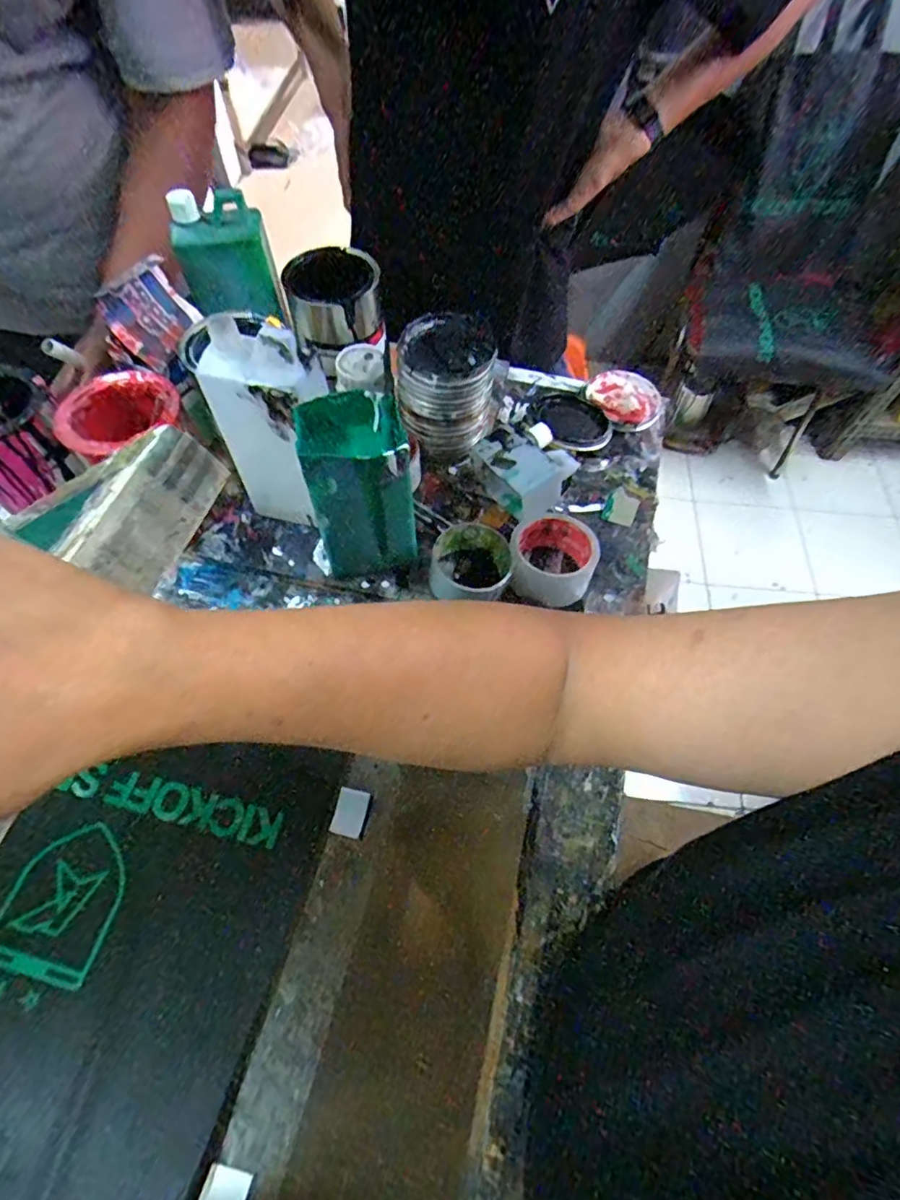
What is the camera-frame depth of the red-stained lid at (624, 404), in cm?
74.8
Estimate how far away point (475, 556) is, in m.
0.56
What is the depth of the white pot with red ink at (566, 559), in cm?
61.1
